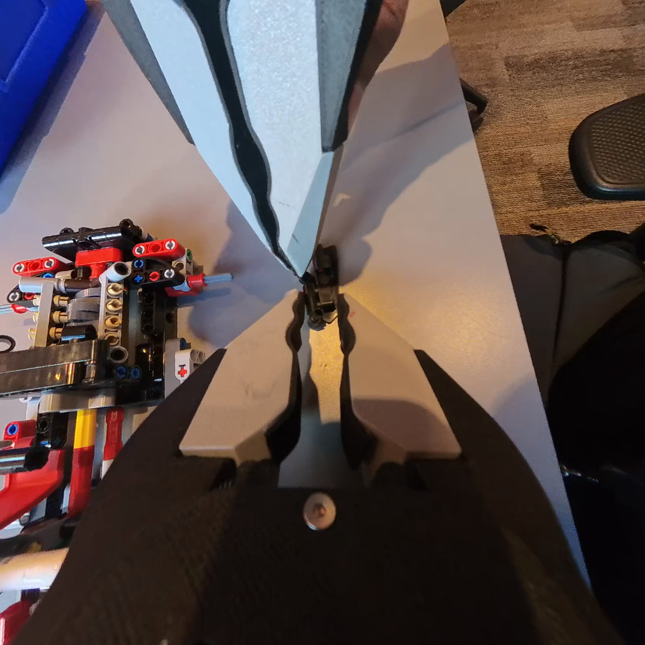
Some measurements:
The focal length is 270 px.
Which is nearer in depth, the table at pixel (436,265) or the lego model at pixel (104,314)?
=> lego model
What depth does the camera see the point at (218,144) at? Give it in inches.
=> 3.9
Guess how far the point at (233,337) is from the lens. Give it in inches.
=> 6.1
distance from camera to the point at (57,373)? Give it in inches.
=> 4.0
I want to know how far the point at (450,127) is from the camera. Give it in inches.
=> 7.0
Say the depth of the point at (345,149). Give it in inches.
=> 7.1
How much distance lies between the lego model at pixel (104,314) and the table at pixel (436,265), point to point? Give it in inches.
=> 6.7
